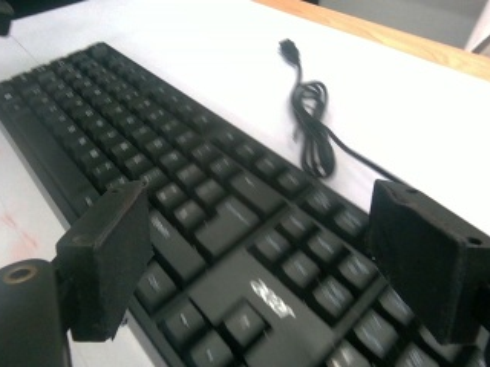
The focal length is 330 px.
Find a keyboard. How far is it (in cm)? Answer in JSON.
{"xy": [264, 292], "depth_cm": 15.9}
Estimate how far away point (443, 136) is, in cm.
26.1
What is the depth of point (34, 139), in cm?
24.6
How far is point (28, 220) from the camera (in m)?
0.216
